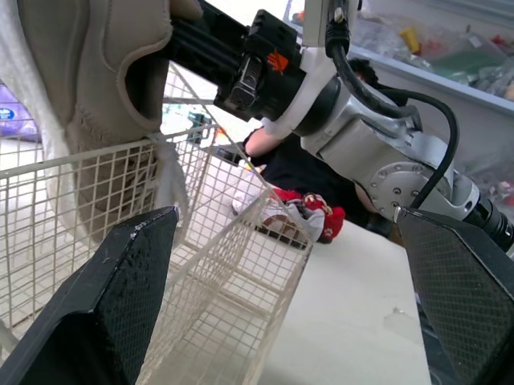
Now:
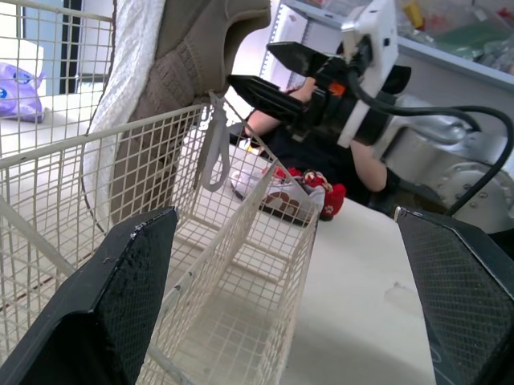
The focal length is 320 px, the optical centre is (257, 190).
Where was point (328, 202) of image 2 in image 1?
[328, 225]
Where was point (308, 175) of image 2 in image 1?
[308, 198]
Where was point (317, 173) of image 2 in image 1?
[317, 196]
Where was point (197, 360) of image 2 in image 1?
out of view
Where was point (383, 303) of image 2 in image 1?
[382, 329]
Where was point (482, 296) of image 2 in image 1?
on the gripper
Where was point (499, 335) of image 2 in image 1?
on the gripper
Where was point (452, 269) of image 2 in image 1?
on the gripper
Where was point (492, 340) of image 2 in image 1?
on the gripper
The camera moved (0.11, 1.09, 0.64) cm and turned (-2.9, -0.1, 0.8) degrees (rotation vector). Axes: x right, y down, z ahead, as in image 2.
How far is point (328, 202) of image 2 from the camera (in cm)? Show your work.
Match in image 1: (328, 225)
Lens distortion: small
With the camera's turn undone = (328, 225) rotated by (2.9, 0.1, -0.8) degrees = (329, 208)
Parallax in y = 208 − 202 = 6 px, too small to triangulate
Depth ≈ 57.6 cm
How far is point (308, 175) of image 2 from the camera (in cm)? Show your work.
Match in image 1: (308, 198)
Lens distortion: small
With the camera's turn undone = (308, 198) rotated by (2.9, 0.1, -0.8) degrees = (309, 181)
Parallax in y = 181 − 175 = 6 px, too small to triangulate
Depth ≈ 58.9 cm
